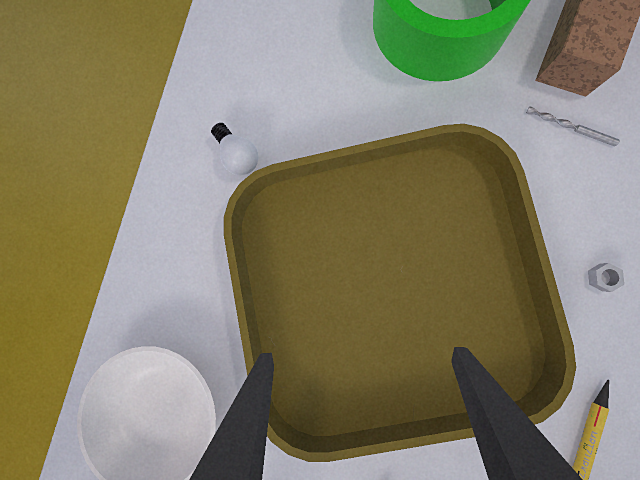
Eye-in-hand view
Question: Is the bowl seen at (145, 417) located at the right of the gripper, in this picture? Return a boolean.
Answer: False

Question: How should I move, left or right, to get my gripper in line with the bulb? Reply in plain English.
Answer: I'd say left.

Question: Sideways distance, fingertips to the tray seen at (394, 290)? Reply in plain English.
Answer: Looks like 35 millimeters right.

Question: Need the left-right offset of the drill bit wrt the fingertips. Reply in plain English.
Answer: About 159 millimeters right, I think.

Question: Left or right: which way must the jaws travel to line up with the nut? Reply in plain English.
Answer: From what I can see, right.

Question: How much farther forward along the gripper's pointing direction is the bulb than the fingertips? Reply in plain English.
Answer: About 147 millimeters along the axis.

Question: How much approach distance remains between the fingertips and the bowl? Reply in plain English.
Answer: 54 millimeters in the pointing direction.

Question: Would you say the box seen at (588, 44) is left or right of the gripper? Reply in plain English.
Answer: Hmm, right.

